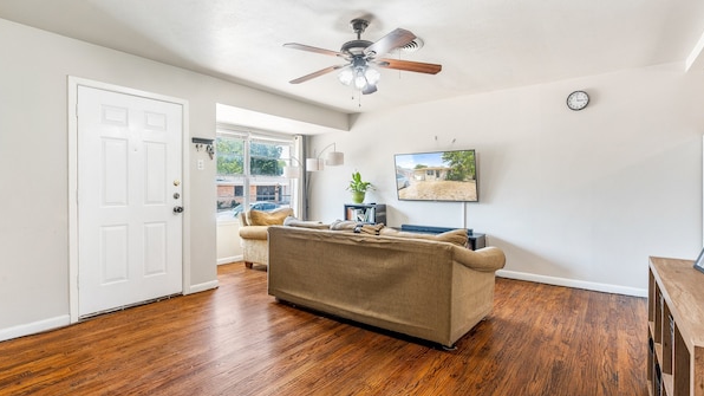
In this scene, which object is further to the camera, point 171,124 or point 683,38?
point 171,124

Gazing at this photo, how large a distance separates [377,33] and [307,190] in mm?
4201

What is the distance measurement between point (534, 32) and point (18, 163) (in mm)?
4347

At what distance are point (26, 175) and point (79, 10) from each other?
1.39 m

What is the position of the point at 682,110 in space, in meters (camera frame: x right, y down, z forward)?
(3.41, -0.90, 3.45)

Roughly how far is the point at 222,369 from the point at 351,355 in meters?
0.86

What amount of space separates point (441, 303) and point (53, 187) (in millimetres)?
3340

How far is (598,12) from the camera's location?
2487 millimetres

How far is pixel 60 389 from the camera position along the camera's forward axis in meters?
2.10

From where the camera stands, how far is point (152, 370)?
7.53ft

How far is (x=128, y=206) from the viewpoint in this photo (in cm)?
348

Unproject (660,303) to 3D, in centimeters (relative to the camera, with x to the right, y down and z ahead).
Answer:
(160, 54, 175)

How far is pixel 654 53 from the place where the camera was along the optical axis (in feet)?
10.6

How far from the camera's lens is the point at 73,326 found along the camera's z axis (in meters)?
3.04

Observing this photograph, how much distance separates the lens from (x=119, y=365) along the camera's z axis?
2.36 m

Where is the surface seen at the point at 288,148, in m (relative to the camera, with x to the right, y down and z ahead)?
(-1.20, -0.95, 6.64)

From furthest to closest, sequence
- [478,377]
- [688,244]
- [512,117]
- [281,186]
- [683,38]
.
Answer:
1. [281,186]
2. [512,117]
3. [688,244]
4. [683,38]
5. [478,377]

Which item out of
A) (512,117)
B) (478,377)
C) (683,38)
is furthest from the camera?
(512,117)

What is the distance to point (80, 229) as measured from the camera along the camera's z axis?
125 inches

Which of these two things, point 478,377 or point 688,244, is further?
point 688,244

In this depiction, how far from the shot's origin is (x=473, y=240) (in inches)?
172

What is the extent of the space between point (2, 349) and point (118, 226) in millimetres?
1196
